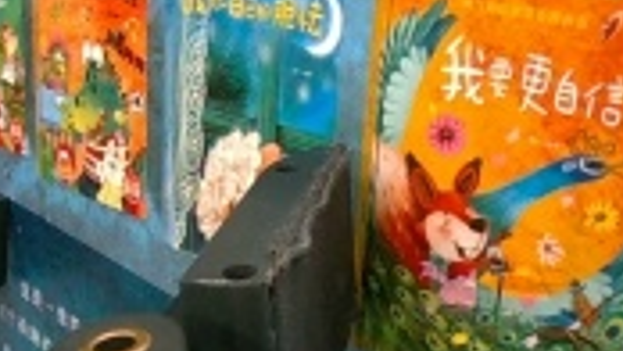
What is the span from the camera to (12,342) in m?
0.211

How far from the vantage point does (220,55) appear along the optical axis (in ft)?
0.408

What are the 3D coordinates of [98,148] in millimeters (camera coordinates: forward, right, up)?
(168, -41, 5)

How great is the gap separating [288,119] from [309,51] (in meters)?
0.011

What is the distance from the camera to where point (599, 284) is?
0.258 feet

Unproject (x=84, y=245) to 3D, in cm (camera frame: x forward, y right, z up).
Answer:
(18.0, -4.7, -1.5)

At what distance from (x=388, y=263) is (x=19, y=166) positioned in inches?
4.67

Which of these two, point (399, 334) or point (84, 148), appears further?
point (84, 148)

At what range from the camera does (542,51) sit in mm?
80

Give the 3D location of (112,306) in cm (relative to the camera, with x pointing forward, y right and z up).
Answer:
(17.3, -4.0, -2.7)

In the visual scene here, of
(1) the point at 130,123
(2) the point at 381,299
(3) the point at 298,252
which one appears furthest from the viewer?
(1) the point at 130,123

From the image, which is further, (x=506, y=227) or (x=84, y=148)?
(x=84, y=148)

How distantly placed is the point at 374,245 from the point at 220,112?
0.130 feet

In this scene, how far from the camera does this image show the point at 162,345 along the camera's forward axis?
0.072m

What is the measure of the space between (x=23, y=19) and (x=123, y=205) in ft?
0.160

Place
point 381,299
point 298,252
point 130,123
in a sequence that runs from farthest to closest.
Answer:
point 130,123 → point 381,299 → point 298,252

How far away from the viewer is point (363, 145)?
99mm

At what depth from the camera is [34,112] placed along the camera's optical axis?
184mm

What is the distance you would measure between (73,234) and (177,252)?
4.6 centimetres

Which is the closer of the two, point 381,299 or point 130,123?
point 381,299

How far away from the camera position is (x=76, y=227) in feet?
0.593

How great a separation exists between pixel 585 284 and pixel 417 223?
0.023 m

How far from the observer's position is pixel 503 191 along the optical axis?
0.280ft
